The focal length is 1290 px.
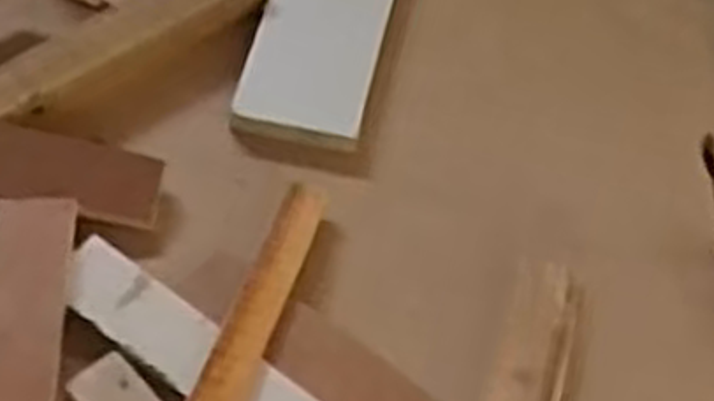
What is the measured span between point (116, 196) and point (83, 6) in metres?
0.205

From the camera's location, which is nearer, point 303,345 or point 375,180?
point 303,345

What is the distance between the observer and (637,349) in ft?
2.880

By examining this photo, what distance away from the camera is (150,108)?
94.4 cm

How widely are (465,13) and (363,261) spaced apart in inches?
10.88

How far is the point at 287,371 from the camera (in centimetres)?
81.0

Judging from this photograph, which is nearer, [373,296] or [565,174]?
[373,296]

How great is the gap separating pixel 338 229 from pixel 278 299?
7.7 cm

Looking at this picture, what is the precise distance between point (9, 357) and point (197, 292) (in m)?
0.126

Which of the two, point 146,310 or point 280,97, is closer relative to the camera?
point 146,310

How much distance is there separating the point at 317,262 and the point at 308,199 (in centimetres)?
5.1

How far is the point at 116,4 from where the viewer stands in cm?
101.2

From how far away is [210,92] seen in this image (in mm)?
959

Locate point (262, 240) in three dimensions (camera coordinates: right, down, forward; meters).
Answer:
(-0.063, 0.027, 0.872)

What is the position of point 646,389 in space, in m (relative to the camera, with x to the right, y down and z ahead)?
(0.189, 0.124, 0.860)

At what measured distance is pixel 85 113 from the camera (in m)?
0.930

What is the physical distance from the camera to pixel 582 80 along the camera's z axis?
1.029 meters

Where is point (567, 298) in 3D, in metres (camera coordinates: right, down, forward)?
(0.139, 0.065, 0.869)

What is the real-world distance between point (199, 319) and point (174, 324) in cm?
1.6

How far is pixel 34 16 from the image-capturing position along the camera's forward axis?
1000 mm

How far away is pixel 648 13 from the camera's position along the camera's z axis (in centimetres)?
108.1
